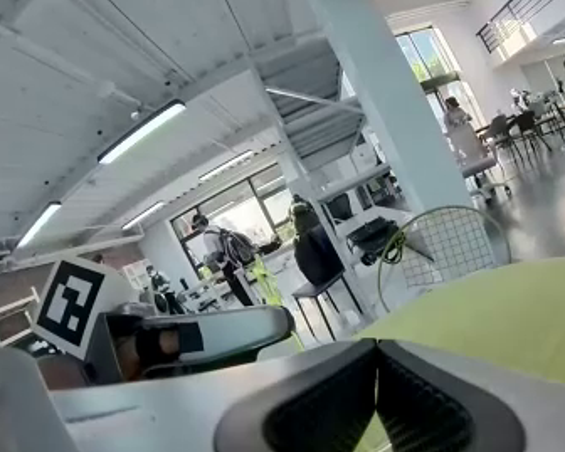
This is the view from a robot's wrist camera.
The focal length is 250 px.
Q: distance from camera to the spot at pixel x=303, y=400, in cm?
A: 8.0 cm from the camera.
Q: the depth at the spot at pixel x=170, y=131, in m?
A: I'd estimate 3.576 m.
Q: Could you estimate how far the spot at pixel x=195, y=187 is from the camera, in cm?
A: That's 504.3 cm.
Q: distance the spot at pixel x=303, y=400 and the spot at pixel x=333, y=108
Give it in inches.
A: Roughly 55.8 in.
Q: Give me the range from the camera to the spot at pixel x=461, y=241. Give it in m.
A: Estimated at 0.975 m.
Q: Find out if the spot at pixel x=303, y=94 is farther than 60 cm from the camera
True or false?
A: true
